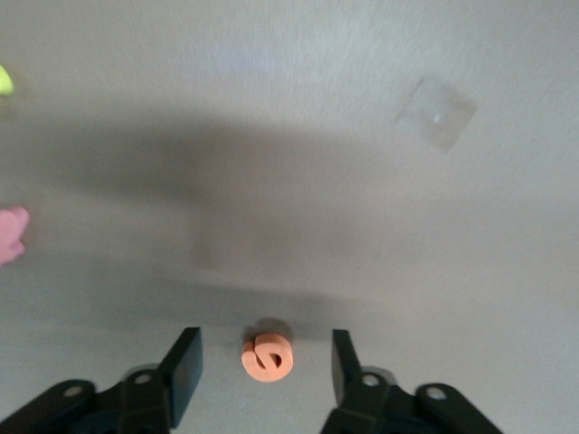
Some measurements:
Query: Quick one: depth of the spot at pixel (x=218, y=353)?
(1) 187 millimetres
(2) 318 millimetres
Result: (1) 187 millimetres
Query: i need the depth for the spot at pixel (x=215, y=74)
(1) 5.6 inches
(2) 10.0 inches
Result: (1) 5.6 inches
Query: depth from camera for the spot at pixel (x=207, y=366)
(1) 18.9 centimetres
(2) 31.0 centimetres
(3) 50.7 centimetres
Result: (1) 18.9 centimetres
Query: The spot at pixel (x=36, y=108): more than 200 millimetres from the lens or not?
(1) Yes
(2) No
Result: (2) No
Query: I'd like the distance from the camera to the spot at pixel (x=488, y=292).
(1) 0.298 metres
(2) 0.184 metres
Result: (2) 0.184 metres
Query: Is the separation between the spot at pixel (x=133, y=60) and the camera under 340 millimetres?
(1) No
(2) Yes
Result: (2) Yes
